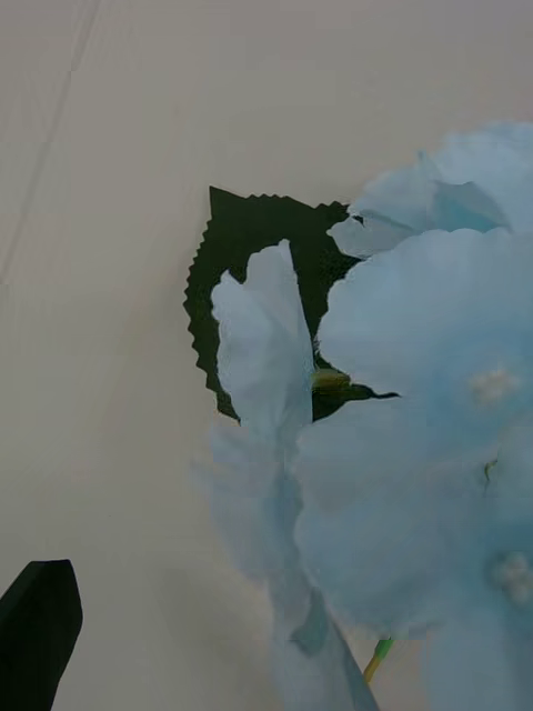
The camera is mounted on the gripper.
<question>Let me know the depth of pixel (x=475, y=49).</question>
<answer>14.1 centimetres</answer>
<question>I want to know how far pixel (x=103, y=189) is from the camera.</question>
<answer>15.8 centimetres</answer>
<question>distance pixel (x=90, y=221) and pixel (x=106, y=274)</question>
<answer>2.0 centimetres</answer>
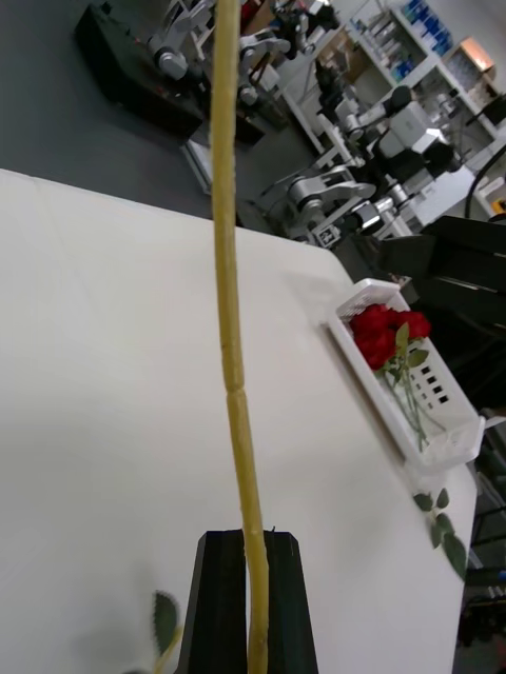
<question>Let me know the depth of the white slotted tray-like box at (x=423, y=405).</question>
<answer>95.0 centimetres</answer>
<question>I want to know how far pixel (x=256, y=182) is from the camera.</question>
<answer>350.7 centimetres</answer>
<question>distance pixel (x=307, y=126) and the white slotted tray-like box at (x=423, y=405)</question>
<answer>586.5 centimetres</answer>
